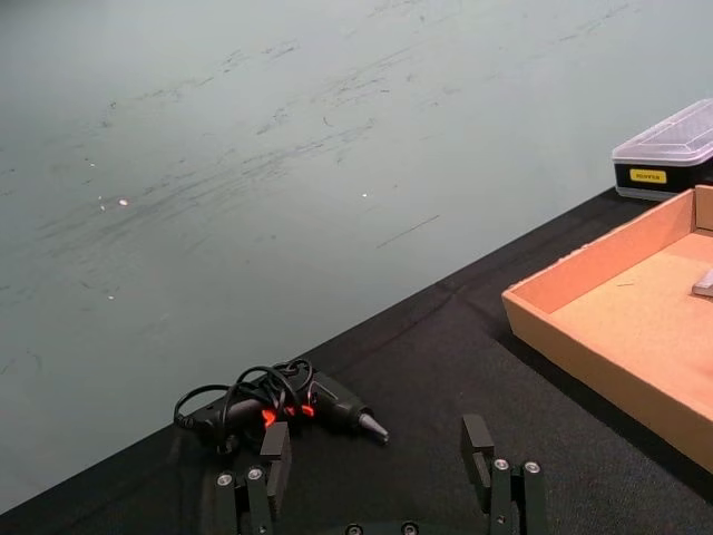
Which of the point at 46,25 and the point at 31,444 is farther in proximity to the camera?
the point at 31,444

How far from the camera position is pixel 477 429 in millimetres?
165

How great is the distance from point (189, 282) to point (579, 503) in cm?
57.8

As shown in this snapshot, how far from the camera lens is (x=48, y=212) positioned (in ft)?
1.889

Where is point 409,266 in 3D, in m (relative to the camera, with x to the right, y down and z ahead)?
(0.089, 0.011, 0.764)

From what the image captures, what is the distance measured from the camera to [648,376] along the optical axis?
22.4cm

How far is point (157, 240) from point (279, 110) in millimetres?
253

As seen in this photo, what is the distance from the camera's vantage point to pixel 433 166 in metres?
0.719

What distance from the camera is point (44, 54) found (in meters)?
0.524

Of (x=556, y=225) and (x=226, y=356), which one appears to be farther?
(x=226, y=356)

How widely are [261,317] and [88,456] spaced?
355 millimetres

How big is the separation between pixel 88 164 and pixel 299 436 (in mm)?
470

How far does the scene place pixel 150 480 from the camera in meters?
0.349

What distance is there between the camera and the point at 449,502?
0.805ft

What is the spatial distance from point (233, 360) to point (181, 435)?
1.108ft

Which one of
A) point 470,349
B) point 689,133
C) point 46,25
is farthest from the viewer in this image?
point 46,25

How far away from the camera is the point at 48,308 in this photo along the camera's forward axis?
0.612m

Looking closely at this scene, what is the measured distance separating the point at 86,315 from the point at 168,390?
17.3 cm

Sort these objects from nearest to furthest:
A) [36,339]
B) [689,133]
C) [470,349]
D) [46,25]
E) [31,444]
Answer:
[470,349]
[689,133]
[46,25]
[36,339]
[31,444]

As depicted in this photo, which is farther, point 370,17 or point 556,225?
point 370,17

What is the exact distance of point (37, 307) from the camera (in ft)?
1.991

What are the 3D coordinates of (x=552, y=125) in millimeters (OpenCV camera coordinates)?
(338, -236, 762)

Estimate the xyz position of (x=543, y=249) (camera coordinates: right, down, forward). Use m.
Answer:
(0.187, -0.012, 0.442)
